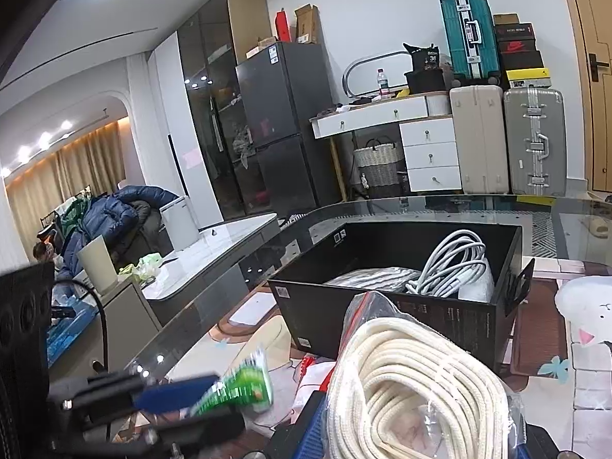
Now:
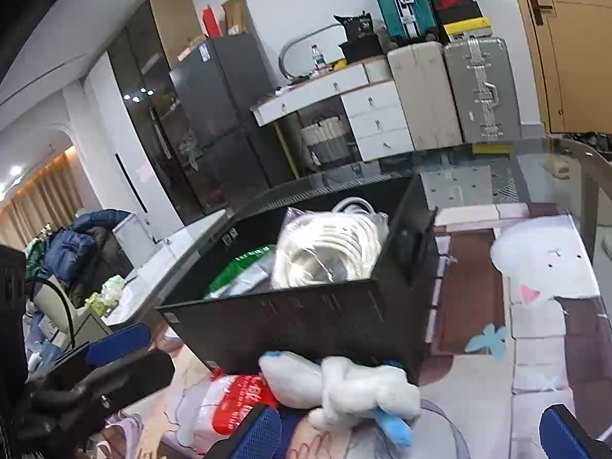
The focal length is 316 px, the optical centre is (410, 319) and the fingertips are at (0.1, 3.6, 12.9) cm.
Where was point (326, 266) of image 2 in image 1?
[440, 284]
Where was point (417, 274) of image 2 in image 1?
[512, 307]
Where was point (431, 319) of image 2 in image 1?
[509, 345]
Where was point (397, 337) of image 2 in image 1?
[494, 354]
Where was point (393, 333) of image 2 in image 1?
[493, 349]
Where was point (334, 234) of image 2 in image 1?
[447, 258]
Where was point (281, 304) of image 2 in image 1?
[406, 306]
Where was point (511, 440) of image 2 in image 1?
[573, 442]
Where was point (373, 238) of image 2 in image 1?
[484, 269]
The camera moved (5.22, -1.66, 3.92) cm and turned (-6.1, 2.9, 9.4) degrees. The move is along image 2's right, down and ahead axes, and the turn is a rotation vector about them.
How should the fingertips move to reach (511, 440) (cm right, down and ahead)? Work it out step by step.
Match in image 1: (573, 442)
Lens distortion: too large to triangulate
Depth by eye ~ 13.6 cm
Right of the camera ~ 4.8 cm
Down from the camera ~ 5.7 cm
Offset = (right, down, depth) - fingertips = (4.8, 5.7, 13.6) - (0.1, 3.6, 12.9) = (4.7, 2.1, 0.7) cm
Between the fingers? no
